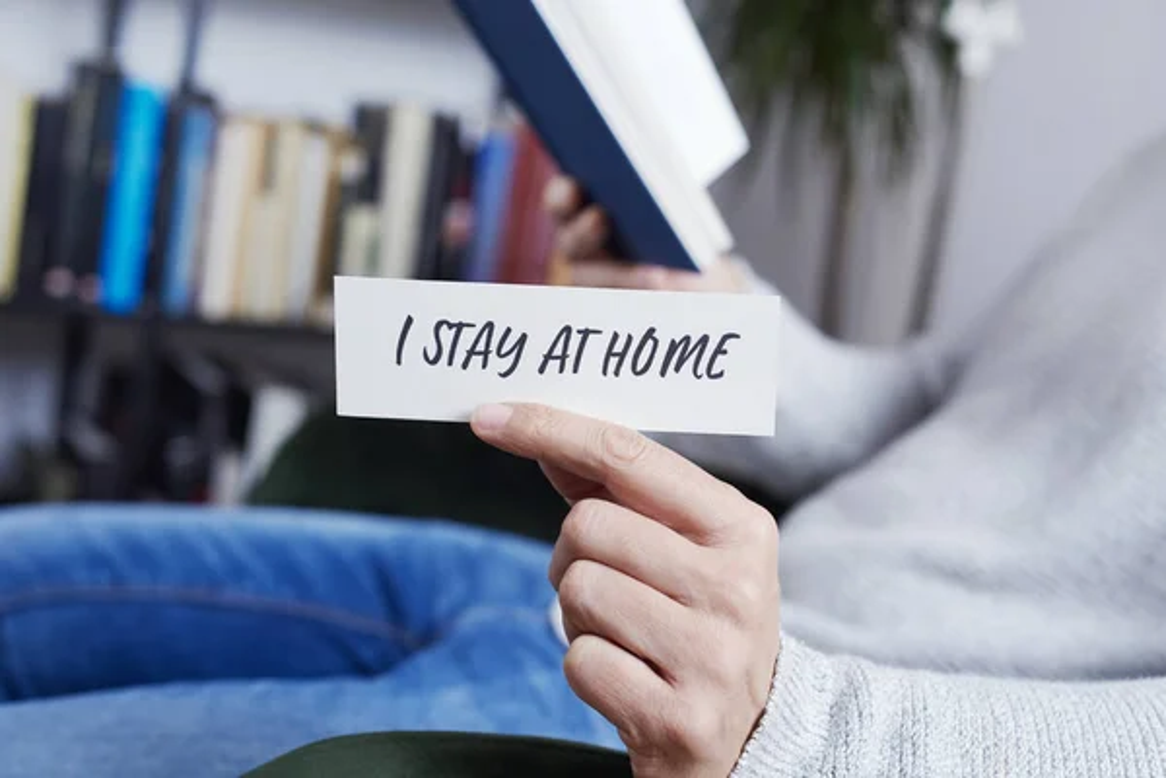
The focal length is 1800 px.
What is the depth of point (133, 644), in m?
0.969
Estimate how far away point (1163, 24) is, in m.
1.520
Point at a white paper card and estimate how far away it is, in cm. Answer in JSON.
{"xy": [558, 353], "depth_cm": 67.4}
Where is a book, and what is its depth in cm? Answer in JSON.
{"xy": [131, 199], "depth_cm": 165.2}
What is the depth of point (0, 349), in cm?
193.2
